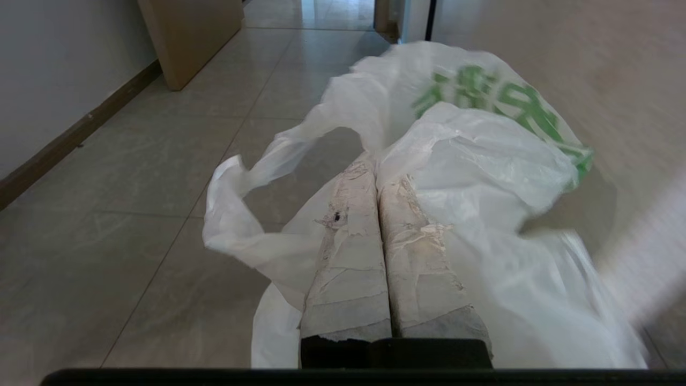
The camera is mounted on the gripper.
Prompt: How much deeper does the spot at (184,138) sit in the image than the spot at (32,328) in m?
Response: 0.59

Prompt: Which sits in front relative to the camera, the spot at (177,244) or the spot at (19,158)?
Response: spot at (177,244)

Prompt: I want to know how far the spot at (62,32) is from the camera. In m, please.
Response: 1.28

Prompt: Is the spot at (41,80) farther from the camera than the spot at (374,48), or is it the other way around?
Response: spot at (374,48)

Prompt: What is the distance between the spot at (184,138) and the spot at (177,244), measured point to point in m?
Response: 0.57

